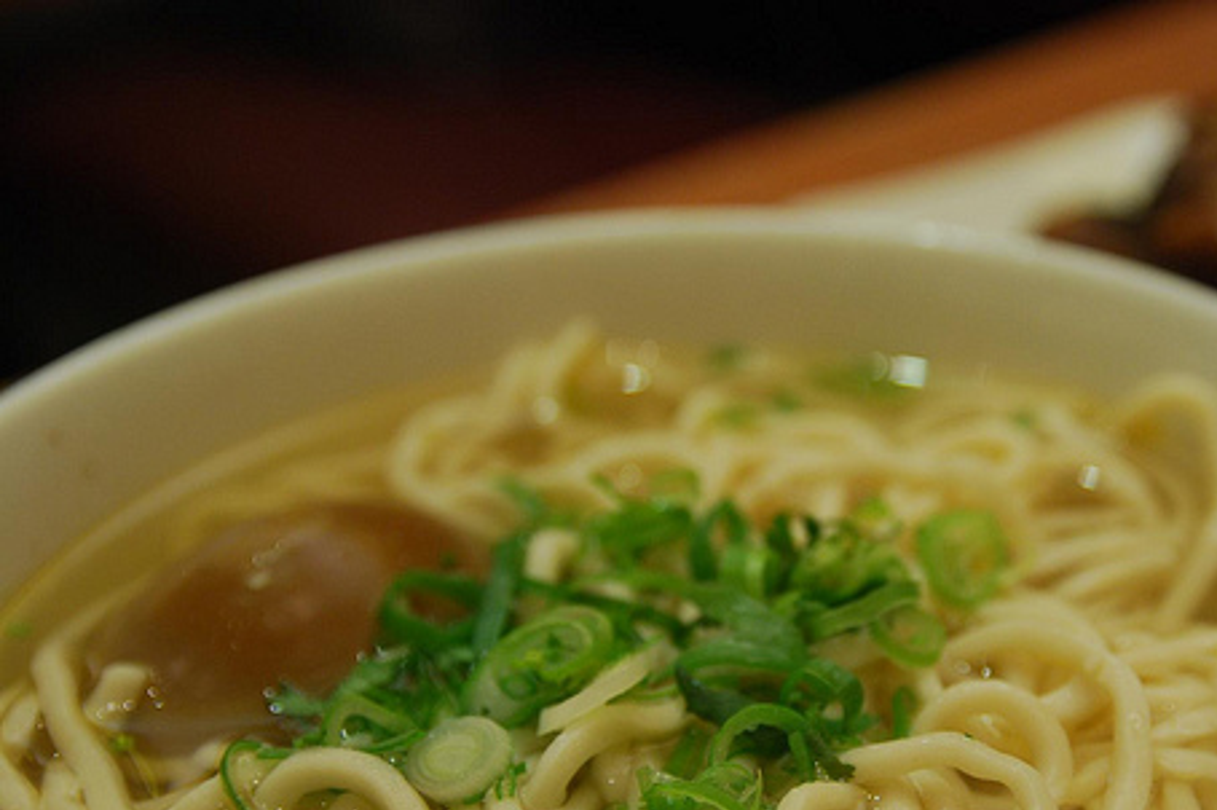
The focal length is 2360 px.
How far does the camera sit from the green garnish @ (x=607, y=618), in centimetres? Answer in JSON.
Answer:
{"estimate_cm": 26.3}
